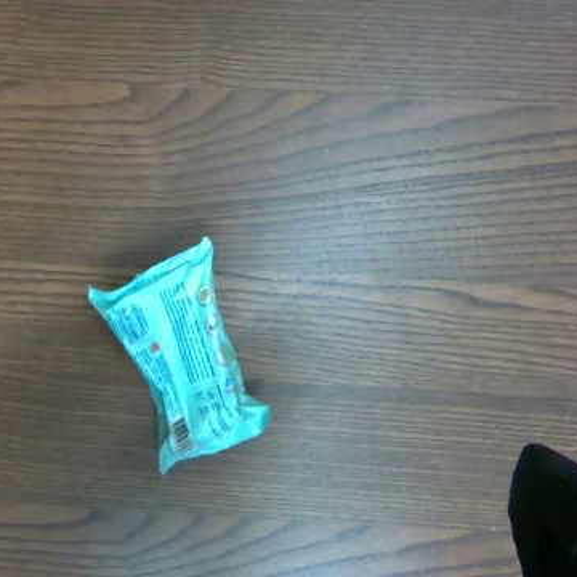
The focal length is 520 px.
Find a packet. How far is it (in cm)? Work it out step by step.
Pixel: (159, 313)
Endpoints: (149, 269), (224, 450)
Apparent size = sqrt((224 - 149)**2 + (450 - 269)**2) = 196 px
True size ~ 11.9 cm
Depth = focal length * true size / apparent size = 520 * 11.9 / 196 = 31.6 cm
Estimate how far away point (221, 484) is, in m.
0.34
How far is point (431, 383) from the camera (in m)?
0.34
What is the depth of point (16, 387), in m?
0.35
